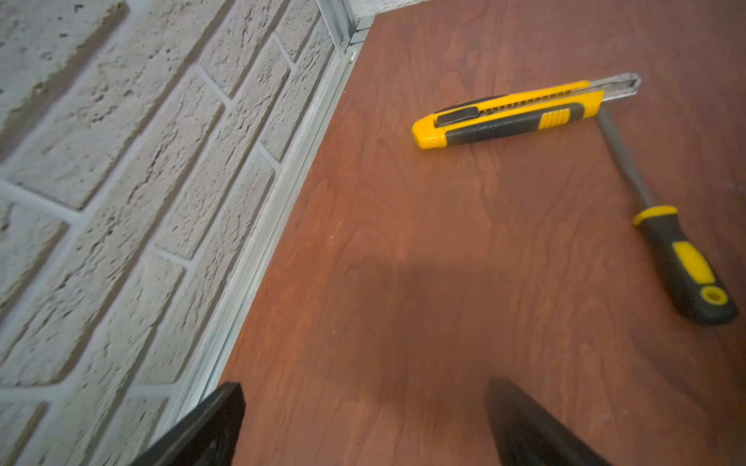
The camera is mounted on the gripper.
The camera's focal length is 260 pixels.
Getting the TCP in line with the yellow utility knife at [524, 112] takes 12 centimetres to the right and 8 centimetres up.
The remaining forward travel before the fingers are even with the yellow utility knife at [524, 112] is 16 centimetres.
